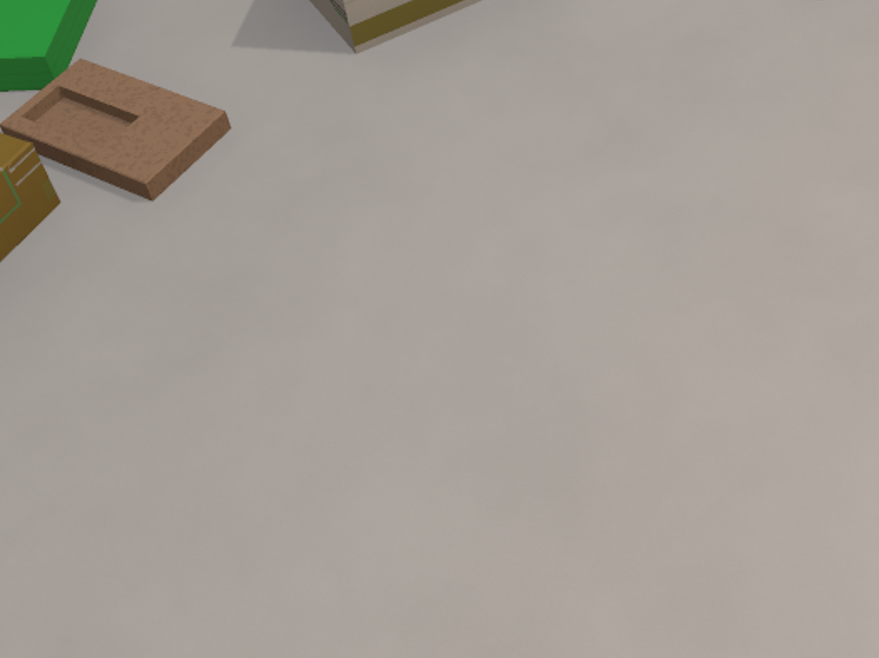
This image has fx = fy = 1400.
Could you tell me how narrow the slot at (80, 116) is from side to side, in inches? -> 0.8
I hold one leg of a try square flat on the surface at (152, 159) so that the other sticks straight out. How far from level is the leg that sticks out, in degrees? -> 90
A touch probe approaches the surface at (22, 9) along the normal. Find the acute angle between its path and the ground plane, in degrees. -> 90
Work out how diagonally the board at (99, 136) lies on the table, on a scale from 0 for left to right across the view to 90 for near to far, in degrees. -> 35
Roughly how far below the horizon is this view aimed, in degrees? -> 47
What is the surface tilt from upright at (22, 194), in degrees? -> 0
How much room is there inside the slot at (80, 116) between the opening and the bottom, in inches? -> 0.2
